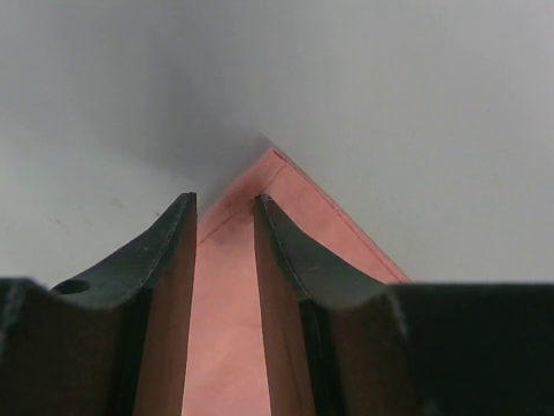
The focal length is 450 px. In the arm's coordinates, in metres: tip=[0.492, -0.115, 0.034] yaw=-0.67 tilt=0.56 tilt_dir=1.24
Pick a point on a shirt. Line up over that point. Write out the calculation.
Shirt: at (235, 299)
Spot straight below the gripper: (234, 179)
Offset right in the image: about 0.000 m
Offset up in the image: about -0.053 m
Image right, in the arm's axes = (cos(yaw), sin(yaw)) = (cos(-0.67), sin(-0.67)) = (0.784, -0.621)
Image up, in the arm's axes = (-sin(yaw), cos(yaw)) = (0.621, 0.784)
Move = offset right * image right + offset up * image up = 0.000 * (0.784, -0.621) + (-0.053) * (0.621, 0.784) = (-0.033, -0.042) m
Goal = tip + move = (0.492, -0.115) + (-0.033, -0.042) = (0.459, -0.157) m
Distance to move = sqrt((-0.033)^2 + (-0.042)^2) = 0.053 m
Lined up before moving (within 0.02 m)? 0.053 >= 0.02, so no
